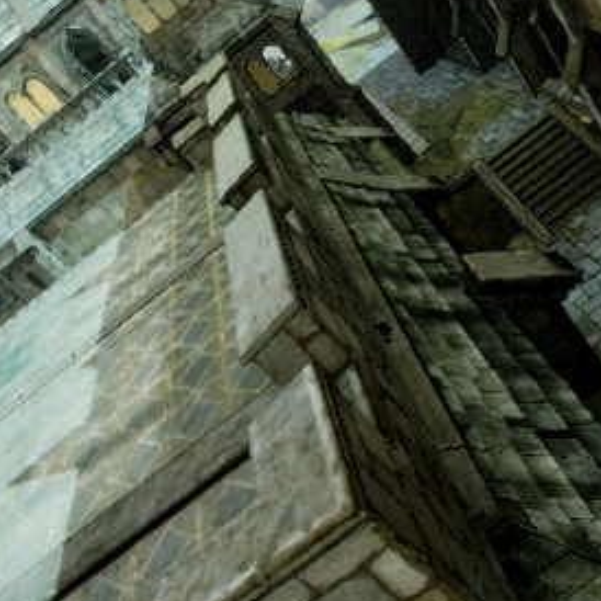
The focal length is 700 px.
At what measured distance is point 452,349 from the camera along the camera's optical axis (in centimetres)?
801

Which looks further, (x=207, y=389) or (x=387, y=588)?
(x=207, y=389)

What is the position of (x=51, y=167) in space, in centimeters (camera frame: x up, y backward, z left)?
(563, -2935, 1024)

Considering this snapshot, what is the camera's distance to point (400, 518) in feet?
13.4

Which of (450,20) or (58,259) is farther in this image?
(450,20)

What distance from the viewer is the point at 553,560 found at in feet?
18.0

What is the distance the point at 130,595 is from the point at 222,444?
1733 mm

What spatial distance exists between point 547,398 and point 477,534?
237 centimetres

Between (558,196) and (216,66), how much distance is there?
16091mm

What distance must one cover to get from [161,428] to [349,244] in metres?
3.58

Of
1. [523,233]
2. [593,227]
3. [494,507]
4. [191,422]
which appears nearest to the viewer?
[494,507]

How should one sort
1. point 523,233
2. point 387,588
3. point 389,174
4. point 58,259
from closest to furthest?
1. point 387,588
2. point 389,174
3. point 523,233
4. point 58,259

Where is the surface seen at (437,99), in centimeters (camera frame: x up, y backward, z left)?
(1071, -3586, -729)

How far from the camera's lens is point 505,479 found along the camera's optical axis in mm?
6062

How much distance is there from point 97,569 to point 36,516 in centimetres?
207

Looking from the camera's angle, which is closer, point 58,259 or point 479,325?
point 479,325

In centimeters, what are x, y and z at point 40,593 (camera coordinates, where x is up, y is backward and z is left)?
(-328, -863, 294)

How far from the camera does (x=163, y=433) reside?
30.7ft

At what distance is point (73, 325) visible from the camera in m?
15.0

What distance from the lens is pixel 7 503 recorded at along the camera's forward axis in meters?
11.0

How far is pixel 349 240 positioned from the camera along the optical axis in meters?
10.2

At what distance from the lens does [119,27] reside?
29.4 metres

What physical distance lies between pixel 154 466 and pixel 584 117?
75.1 feet
